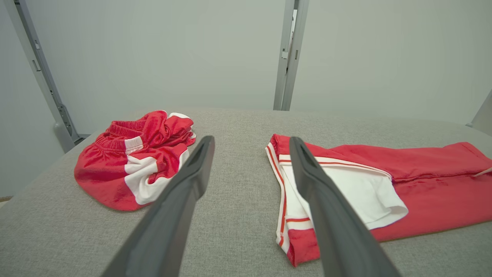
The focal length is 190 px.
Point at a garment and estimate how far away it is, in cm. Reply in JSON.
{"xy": [128, 164], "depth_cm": 25.0}
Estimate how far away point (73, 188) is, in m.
0.263
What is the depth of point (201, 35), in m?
0.705
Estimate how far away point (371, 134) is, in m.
0.416
